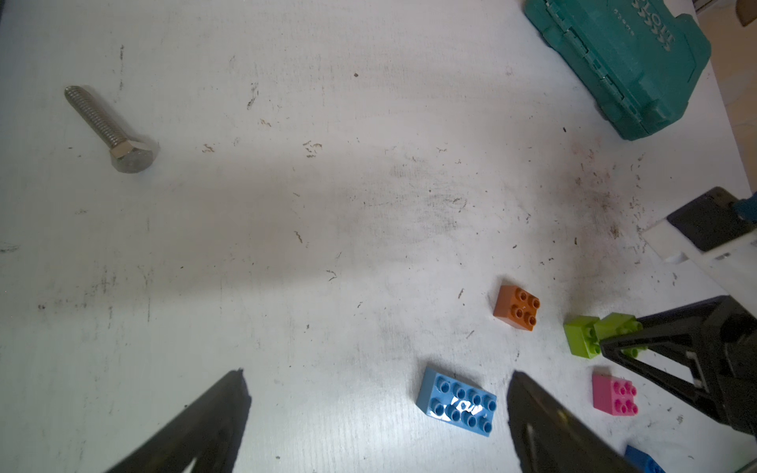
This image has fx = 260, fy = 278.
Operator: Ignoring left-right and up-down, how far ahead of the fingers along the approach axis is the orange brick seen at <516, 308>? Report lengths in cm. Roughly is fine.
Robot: 13 cm
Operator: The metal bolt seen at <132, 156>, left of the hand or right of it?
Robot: left
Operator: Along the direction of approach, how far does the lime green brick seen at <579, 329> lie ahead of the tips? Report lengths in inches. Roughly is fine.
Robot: 6 in
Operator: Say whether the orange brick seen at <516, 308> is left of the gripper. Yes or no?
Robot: no
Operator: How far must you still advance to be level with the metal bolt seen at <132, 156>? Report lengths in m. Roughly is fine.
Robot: 0.13 m
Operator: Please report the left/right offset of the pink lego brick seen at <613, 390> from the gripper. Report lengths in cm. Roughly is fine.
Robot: right 25 cm
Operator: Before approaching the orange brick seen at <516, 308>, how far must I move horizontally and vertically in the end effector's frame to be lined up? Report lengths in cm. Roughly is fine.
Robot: right 13 cm; down 8 cm
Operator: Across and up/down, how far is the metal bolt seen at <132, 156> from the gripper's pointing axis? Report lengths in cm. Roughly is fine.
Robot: left 17 cm; up 5 cm
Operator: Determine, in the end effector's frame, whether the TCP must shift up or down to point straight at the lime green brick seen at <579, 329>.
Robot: down
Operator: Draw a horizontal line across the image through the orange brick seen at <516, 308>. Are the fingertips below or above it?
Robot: below
